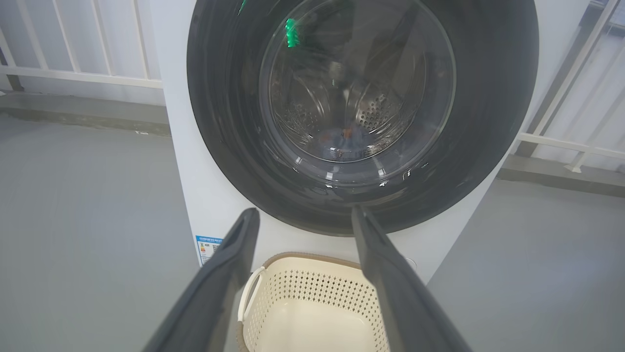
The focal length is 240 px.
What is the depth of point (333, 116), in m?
0.408
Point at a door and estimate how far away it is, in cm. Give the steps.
Position in the image: (220, 97)
Opposite edges: (195, 118), (522, 118)
Apparent size = 522 - 195 = 327 px
Actual size ~ 46.1 cm
Distance from the camera = focal length * actual size / apparent size = 240 * 46.1 / 327 = 33.8 cm
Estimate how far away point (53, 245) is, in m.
0.575
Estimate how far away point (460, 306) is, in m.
0.573
